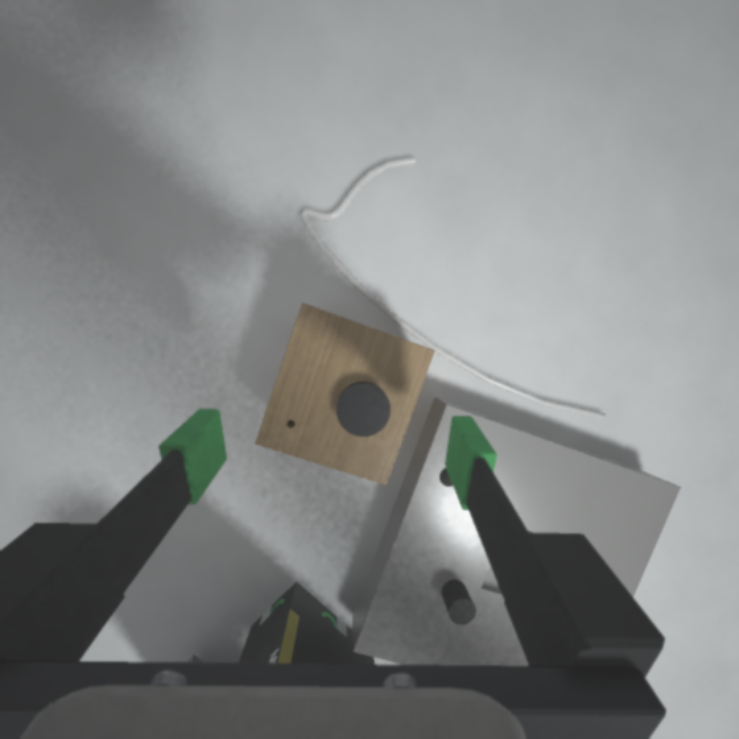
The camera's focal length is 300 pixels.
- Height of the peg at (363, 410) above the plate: 0.7 centimetres
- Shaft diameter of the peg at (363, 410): 2.9 centimetres
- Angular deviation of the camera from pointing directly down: 6°
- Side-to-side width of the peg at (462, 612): 1.8 centimetres
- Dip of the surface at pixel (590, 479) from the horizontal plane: 0°
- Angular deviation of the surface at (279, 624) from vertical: 0°
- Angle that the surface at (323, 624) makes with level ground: 90°
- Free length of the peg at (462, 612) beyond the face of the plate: 1.6 centimetres
